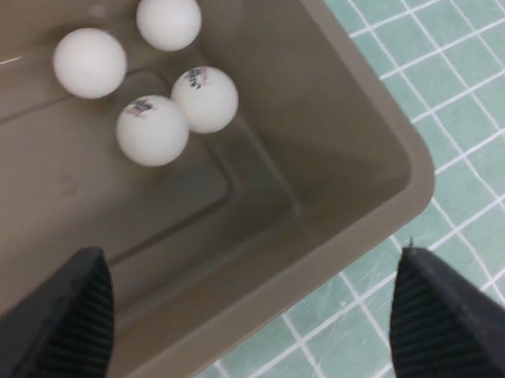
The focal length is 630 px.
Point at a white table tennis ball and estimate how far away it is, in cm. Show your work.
Location: (205, 93)
Opposite edges: (189, 69), (224, 125)
Size in the image = √((224 − 189)² + (125 − 69)²) = 66 px
Physical size ≈ 3.9 cm
Distance from the camera = focal length × physical size ÷ size in the image = 630 × 3.9 ÷ 66 = 37.2 cm
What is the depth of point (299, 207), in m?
0.388
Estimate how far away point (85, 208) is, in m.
0.343
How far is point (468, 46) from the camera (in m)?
0.530
